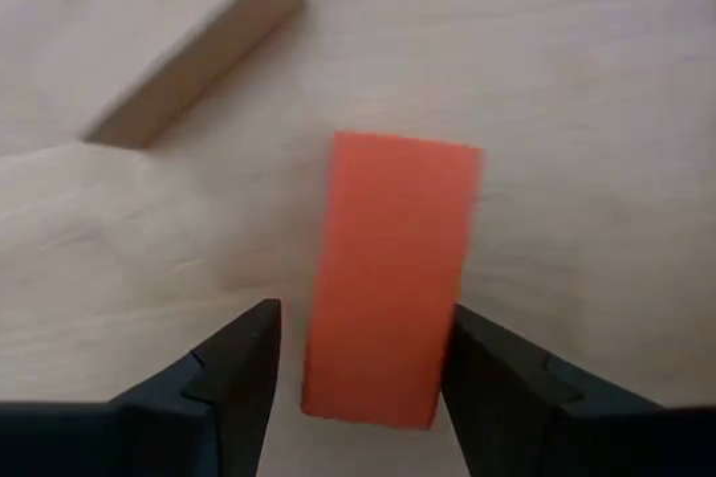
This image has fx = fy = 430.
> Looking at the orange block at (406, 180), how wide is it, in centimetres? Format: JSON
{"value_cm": 3.0}
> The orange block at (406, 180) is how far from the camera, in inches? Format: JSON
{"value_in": 3.5}
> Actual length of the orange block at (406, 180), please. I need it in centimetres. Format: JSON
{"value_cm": 6.1}
